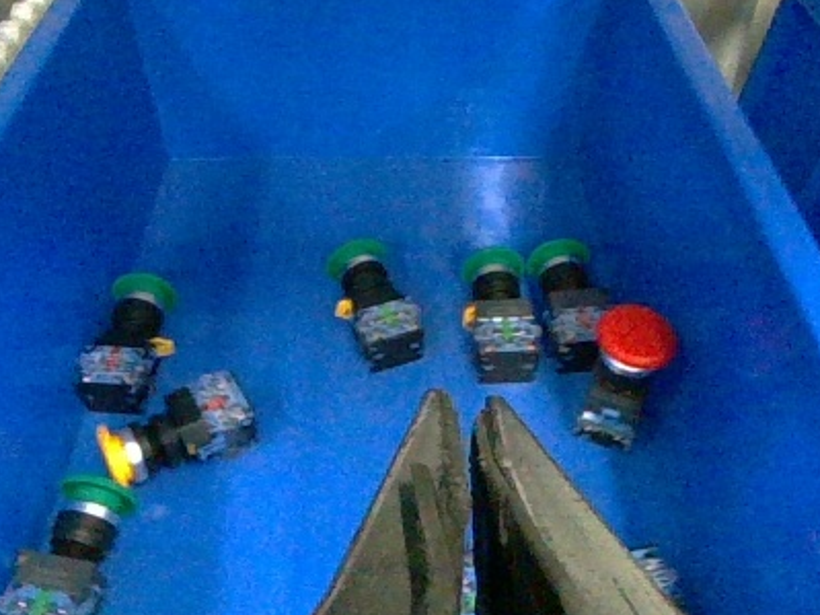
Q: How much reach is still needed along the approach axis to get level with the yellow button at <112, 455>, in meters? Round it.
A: Approximately 0.22 m.
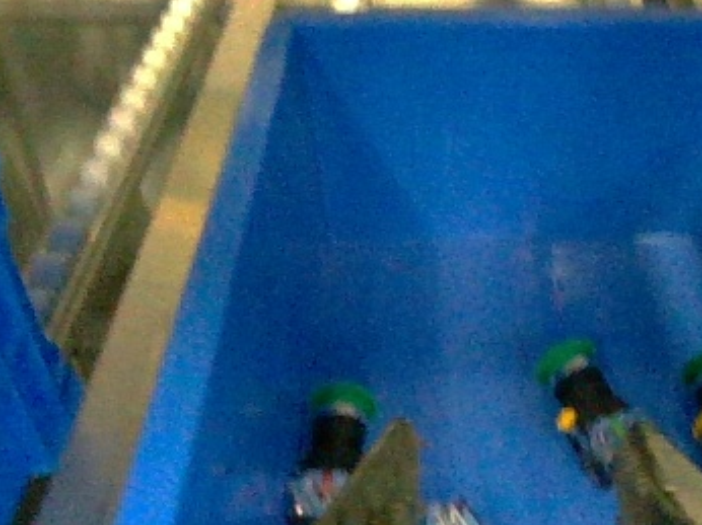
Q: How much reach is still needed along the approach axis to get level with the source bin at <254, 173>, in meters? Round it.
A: Approximately 0.26 m.
